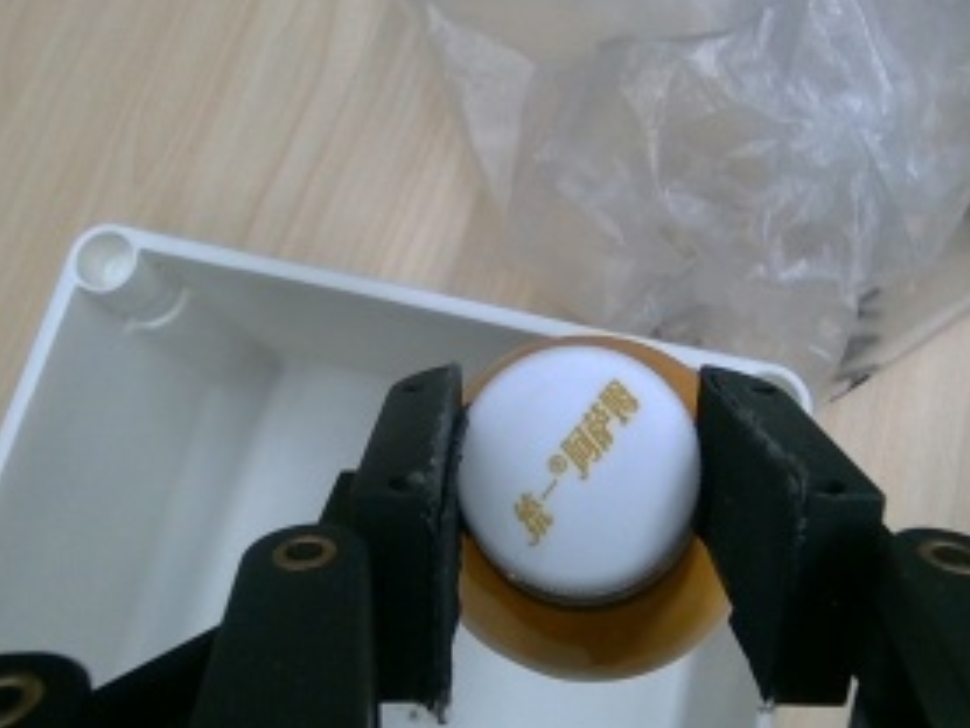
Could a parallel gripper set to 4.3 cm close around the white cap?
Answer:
yes
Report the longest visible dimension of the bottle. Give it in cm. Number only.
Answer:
4.5
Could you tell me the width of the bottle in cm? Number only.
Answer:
2.8
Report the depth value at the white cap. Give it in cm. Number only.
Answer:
9.3
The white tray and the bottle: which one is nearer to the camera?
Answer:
bottle
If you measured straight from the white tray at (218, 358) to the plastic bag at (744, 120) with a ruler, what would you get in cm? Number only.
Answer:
17.9
